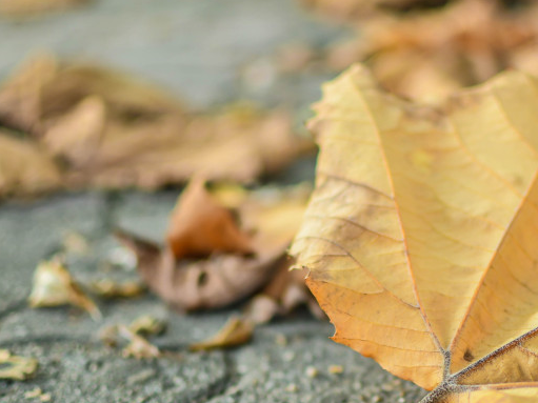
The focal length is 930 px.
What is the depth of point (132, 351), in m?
0.317
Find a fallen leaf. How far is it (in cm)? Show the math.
Location: (173, 146)
Edges: (46, 144), (310, 144)
Span in pixels = 310 − 46 = 264 px
Physical span ≈ 12.5 cm
Depth = focal length × physical span / span in pixels = 930 × 12.5 / 264 = 44.0 cm
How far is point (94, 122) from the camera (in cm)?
44.2
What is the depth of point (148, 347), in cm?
31.8
